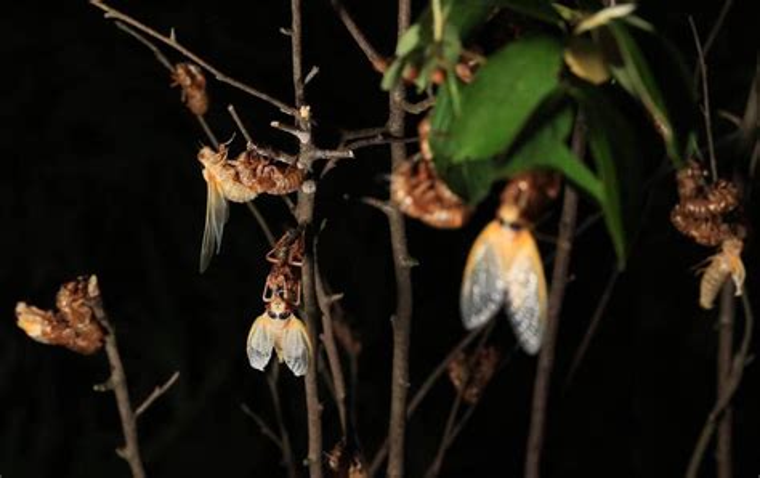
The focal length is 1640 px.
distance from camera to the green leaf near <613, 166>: 39.3 centimeters
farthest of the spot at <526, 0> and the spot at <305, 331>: the spot at <305, 331>
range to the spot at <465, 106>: 39.0 centimeters
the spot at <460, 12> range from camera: 40.8 centimeters
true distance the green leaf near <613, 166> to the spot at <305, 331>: 17.4 centimeters
